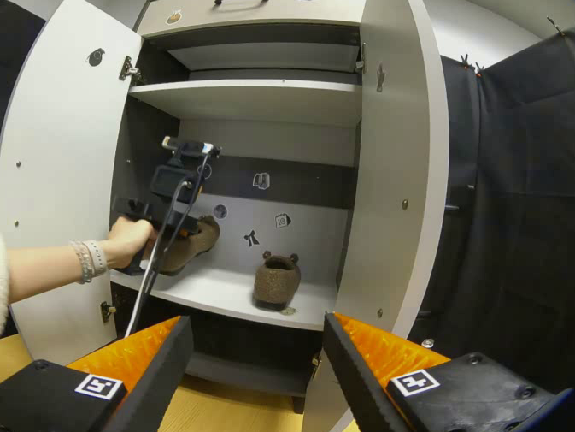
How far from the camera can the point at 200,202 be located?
29.59 inches

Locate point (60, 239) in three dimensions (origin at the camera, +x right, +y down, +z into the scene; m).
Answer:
(-0.384, 0.055, 0.343)

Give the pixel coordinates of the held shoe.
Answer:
[191,242]

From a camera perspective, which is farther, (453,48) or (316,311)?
(453,48)

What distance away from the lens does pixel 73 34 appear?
239 millimetres

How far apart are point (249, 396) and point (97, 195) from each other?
62.3 cm

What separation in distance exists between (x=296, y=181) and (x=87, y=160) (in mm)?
514

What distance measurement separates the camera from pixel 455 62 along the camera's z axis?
843 millimetres

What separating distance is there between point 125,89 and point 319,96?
0.400 metres

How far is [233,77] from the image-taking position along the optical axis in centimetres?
68.0

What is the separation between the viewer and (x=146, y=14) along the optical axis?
40.1 centimetres

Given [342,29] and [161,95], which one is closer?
[342,29]

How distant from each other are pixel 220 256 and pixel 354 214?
47.1 centimetres

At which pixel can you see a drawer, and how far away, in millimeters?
(253, 9), 390 millimeters

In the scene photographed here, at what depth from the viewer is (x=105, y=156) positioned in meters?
0.432

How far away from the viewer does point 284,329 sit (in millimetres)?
707

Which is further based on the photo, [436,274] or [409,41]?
[436,274]

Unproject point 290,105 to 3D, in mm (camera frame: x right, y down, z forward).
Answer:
(10, -264, 534)

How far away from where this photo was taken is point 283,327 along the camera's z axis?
0.719 meters
